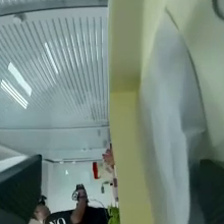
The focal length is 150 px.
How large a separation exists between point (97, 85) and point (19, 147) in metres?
1.99

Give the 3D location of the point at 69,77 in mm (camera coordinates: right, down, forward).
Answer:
(-200, -156, 696)

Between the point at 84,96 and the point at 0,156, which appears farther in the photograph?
the point at 0,156

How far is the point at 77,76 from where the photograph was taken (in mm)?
693

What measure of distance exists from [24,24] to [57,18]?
115mm

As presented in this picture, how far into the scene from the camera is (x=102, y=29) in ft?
1.54

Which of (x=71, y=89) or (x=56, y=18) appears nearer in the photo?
(x=56, y=18)

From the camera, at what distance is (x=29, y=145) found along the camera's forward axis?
198.6 cm

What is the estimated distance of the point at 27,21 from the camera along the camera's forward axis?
401 mm

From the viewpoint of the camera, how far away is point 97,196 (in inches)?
138.94

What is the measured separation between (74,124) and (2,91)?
0.64m

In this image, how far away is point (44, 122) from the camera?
3.951 feet

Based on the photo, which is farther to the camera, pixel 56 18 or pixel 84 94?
pixel 84 94

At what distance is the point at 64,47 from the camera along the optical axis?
0.52m

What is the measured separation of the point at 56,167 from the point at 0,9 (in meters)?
4.10

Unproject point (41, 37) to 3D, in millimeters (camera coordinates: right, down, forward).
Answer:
(-250, -250, 466)

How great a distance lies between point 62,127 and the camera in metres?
1.34

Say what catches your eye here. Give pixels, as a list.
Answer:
- thin pale sheet (174,117)
